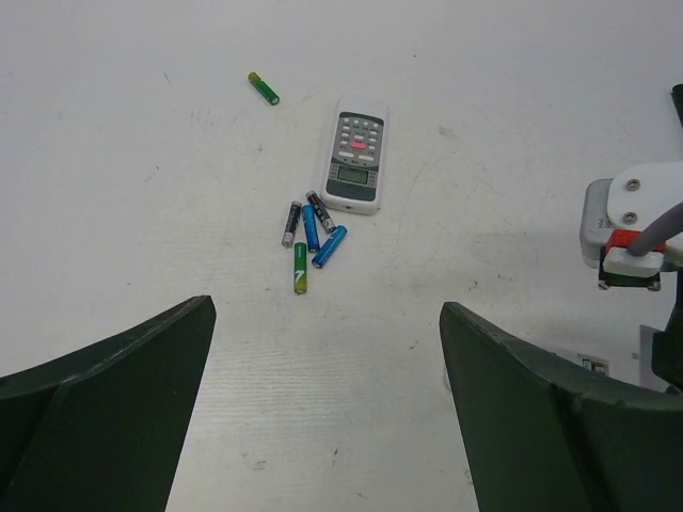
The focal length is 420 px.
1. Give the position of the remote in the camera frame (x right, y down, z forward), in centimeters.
1.4, -8.1, 38.2
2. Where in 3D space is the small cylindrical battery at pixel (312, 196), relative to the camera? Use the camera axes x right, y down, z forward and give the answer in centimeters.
-2.4, -5.7, 37.4
